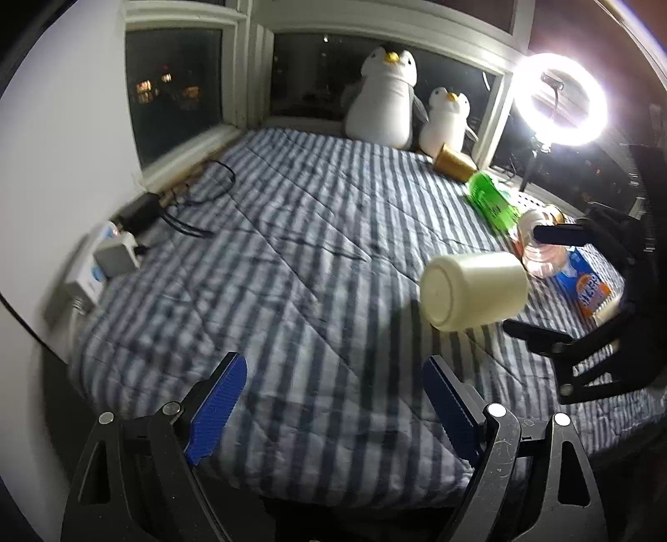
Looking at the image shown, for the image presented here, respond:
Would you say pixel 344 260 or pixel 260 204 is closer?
pixel 344 260

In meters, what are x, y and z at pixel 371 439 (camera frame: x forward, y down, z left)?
(0.172, 0.121, -0.029)

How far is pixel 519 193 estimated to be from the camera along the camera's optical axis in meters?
0.55

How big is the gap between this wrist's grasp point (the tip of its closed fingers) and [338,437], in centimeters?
9.3

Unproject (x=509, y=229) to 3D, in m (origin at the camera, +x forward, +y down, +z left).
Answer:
(0.395, -0.103, -0.330)

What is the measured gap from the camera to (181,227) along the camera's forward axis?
303 millimetres

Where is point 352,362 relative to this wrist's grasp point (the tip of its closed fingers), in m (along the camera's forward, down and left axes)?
(0.082, 0.032, -0.015)

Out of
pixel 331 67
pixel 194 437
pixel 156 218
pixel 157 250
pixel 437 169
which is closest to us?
pixel 194 437

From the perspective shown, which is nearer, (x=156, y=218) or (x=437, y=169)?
(x=156, y=218)

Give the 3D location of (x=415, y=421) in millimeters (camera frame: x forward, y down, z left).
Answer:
(183, 114, -67)

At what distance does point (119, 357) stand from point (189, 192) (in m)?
0.29

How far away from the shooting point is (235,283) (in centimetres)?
25.3

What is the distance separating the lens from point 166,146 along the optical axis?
17.17 inches

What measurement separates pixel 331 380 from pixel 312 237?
0.572 feet

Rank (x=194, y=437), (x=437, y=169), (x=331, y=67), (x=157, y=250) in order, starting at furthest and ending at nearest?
(x=331, y=67), (x=437, y=169), (x=157, y=250), (x=194, y=437)

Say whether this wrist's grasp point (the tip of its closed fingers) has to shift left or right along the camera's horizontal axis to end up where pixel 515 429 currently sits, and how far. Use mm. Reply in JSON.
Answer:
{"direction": "right", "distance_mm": 57}

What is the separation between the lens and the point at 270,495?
0.14 m

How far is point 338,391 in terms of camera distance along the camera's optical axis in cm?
19.6

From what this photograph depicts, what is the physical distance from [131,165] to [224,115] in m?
0.43

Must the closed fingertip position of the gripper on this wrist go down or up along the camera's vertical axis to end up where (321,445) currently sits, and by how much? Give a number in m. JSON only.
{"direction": "down", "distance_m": 0.088}

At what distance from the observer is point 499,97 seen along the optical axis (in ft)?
1.55

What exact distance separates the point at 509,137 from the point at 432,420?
820 mm

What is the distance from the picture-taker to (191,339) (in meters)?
0.21

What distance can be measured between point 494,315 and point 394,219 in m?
0.21

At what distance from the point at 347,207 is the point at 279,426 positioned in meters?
0.30

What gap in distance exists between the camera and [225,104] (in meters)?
0.57

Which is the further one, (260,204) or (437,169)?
(437,169)
